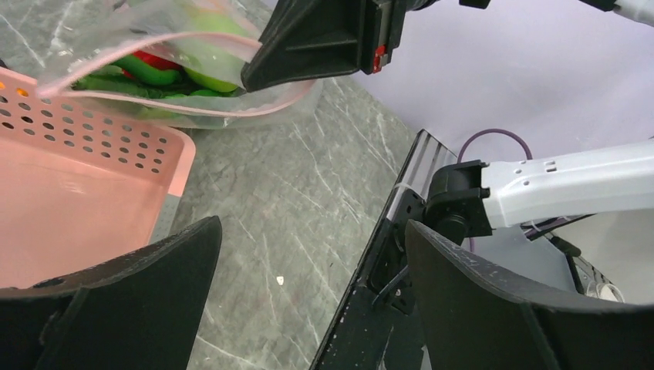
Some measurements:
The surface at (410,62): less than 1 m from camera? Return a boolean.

true

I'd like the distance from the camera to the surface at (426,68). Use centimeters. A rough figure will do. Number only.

61

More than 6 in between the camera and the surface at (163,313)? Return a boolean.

false

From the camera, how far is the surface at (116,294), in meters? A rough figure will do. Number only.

0.07

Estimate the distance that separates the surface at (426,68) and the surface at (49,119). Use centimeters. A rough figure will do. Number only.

55

